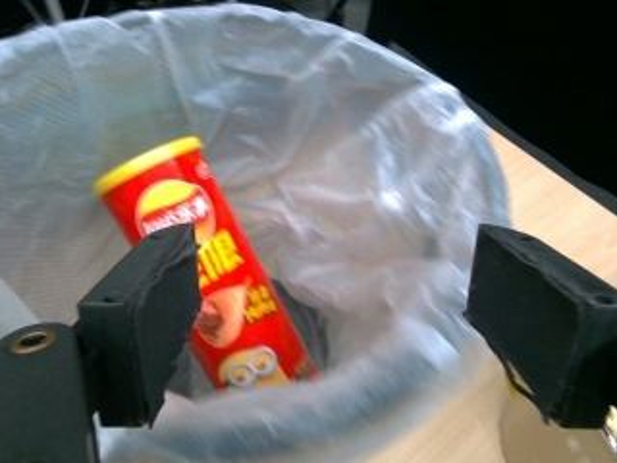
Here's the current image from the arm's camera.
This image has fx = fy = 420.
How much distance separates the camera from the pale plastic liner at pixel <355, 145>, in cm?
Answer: 26.2 centimeters
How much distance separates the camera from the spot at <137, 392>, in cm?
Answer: 6.8 centimeters
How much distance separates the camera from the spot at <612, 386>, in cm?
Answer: 7.0 centimeters
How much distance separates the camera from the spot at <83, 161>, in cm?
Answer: 23.8 centimeters
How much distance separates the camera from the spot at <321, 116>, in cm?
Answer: 26.5 centimeters
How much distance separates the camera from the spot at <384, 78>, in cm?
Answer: 23.3 centimeters
